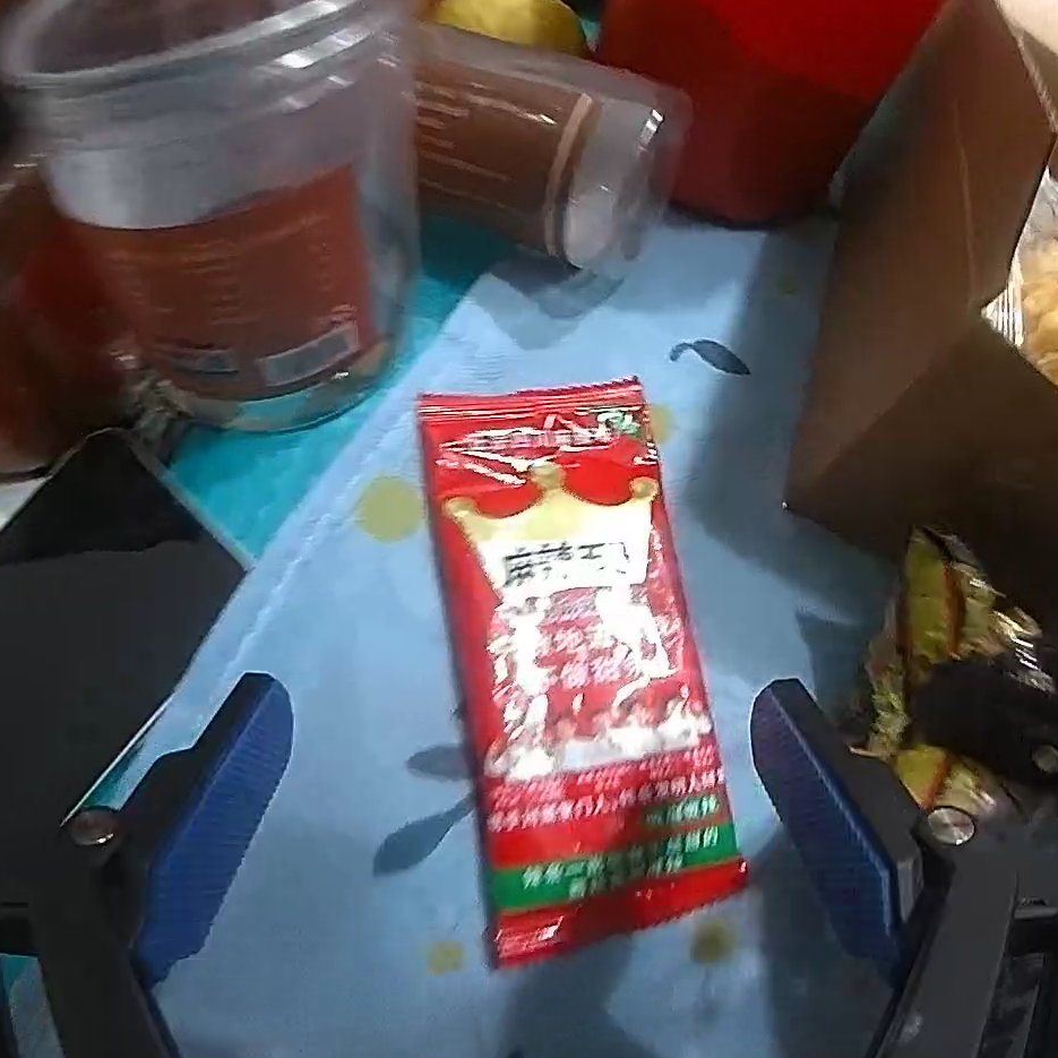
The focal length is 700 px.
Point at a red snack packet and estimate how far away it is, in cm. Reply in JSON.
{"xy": [575, 668], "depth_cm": 14.9}
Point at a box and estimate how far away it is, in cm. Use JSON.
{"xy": [912, 293], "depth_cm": 13.6}
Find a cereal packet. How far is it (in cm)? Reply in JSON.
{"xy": [948, 621], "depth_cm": 13.3}
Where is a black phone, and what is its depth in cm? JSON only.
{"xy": [42, 634], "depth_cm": 13.8}
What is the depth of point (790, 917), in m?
0.133
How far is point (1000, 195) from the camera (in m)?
0.098
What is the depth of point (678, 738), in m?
0.145
